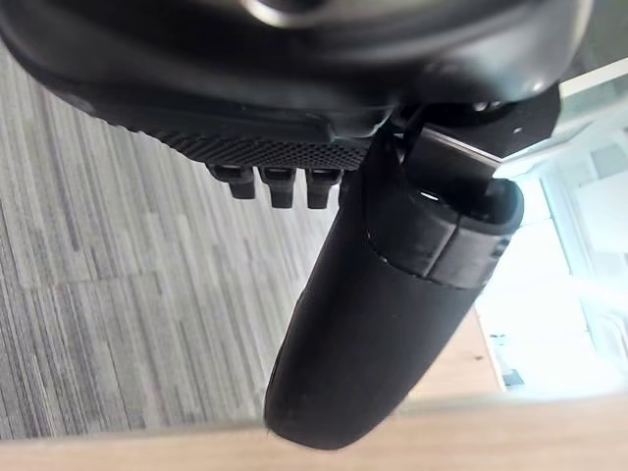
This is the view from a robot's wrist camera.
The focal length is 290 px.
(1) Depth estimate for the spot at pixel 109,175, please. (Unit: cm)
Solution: Around 75.2 cm.
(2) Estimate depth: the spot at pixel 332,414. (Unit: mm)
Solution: 70 mm, roughly.
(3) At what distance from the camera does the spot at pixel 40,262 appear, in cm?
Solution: It's roughly 59.0 cm from the lens.
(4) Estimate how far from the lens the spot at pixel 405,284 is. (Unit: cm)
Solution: About 5.4 cm.
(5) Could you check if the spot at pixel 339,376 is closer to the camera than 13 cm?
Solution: Yep.
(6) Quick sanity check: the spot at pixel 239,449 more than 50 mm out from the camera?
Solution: Yep.
